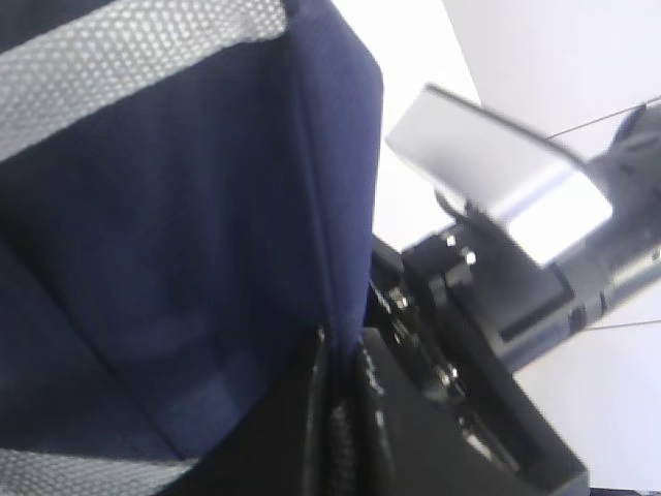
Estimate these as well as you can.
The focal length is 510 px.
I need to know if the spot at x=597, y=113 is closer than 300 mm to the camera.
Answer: No.
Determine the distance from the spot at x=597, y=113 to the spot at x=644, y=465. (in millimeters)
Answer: 614 mm.
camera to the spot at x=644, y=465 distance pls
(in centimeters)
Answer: 85.6 cm.
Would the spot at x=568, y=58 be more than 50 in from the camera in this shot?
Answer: No.
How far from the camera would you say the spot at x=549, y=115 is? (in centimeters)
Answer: 66.6 cm.
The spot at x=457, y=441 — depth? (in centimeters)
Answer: 7.3 cm.
